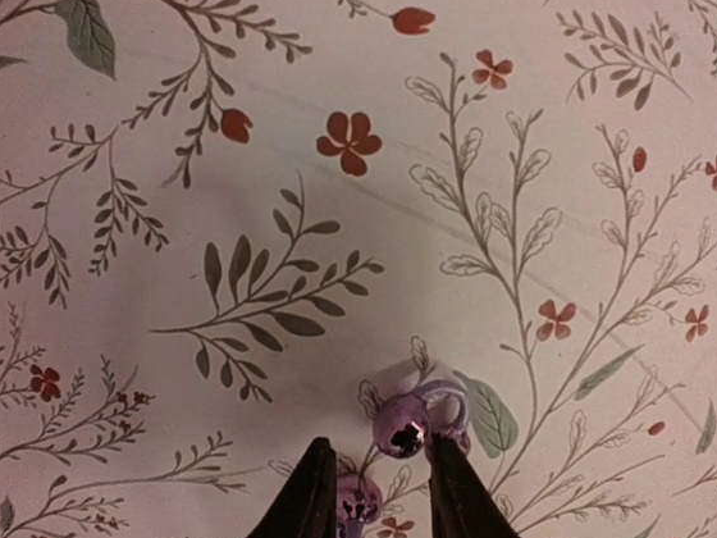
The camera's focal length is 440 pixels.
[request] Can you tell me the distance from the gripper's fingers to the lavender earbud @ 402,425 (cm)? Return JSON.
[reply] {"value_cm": 2}
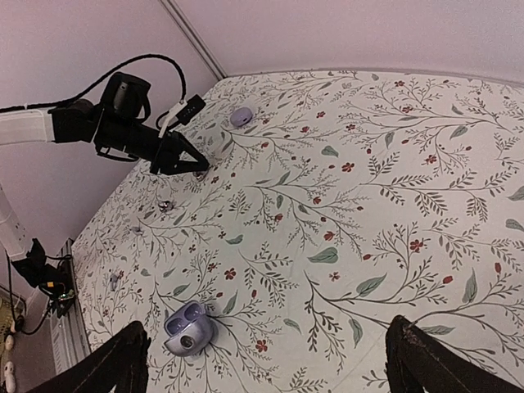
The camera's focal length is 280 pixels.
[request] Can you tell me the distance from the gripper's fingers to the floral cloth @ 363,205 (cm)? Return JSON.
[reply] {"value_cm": 24}
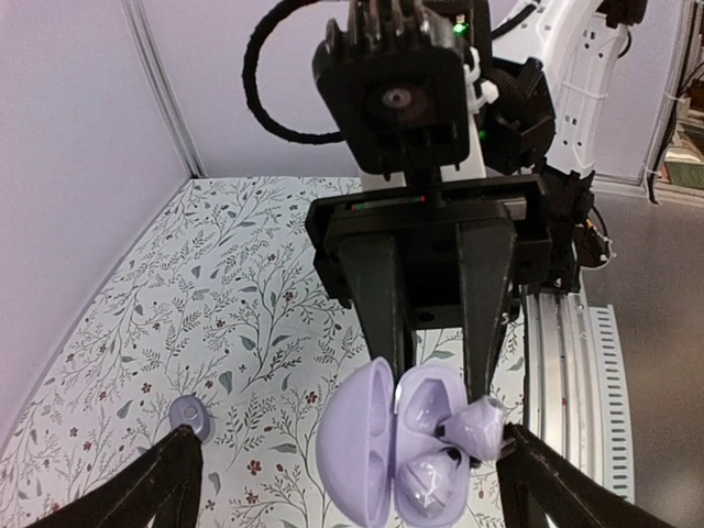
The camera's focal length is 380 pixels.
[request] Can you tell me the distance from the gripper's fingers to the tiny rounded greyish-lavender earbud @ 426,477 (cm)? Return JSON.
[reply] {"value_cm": 2}
